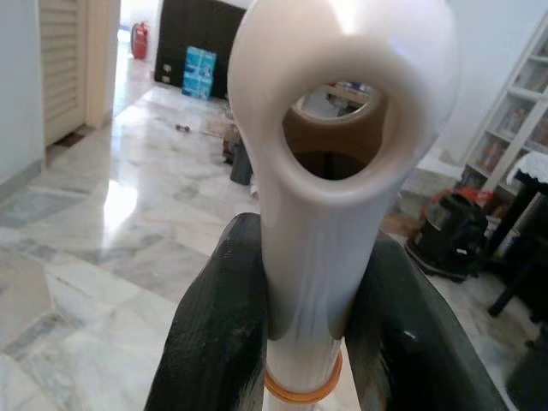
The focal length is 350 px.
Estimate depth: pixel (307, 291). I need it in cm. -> 6.6 centimeters
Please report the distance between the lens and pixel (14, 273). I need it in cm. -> 107.2 centimeters
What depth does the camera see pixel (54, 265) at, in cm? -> 114.7 centimeters
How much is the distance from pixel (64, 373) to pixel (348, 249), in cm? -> 105.8 centimeters
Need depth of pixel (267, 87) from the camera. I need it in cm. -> 6.1 centimeters
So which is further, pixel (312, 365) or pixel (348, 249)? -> pixel (312, 365)
